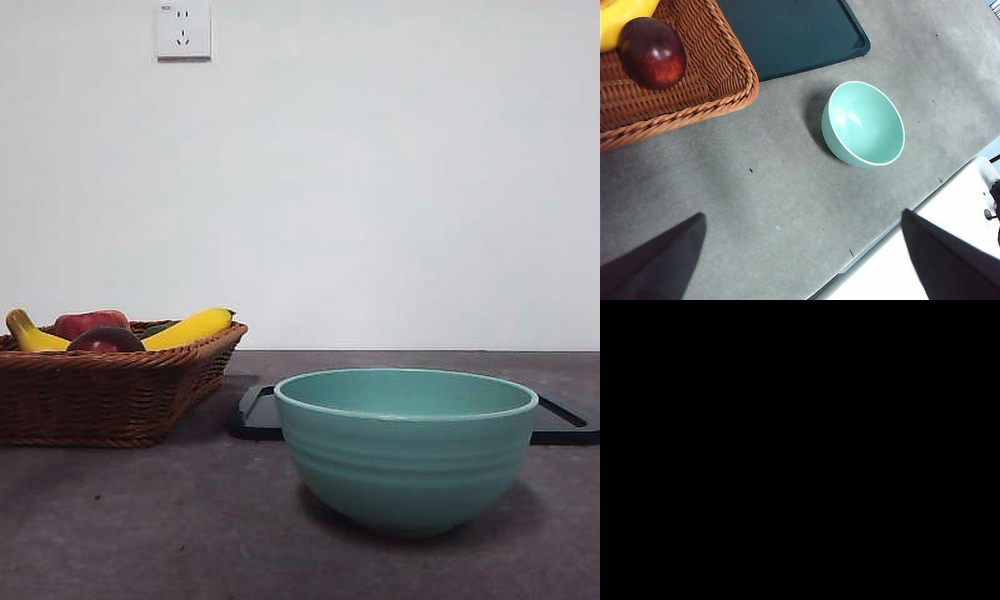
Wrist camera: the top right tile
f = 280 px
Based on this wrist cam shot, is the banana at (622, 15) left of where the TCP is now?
Yes.
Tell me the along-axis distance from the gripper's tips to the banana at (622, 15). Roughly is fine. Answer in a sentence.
Along the tool axis, the banana at (622, 15) sits beyond the tool tip by 20 centimetres.
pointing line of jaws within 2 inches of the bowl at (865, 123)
No.
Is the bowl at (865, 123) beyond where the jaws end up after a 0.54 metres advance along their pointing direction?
No.
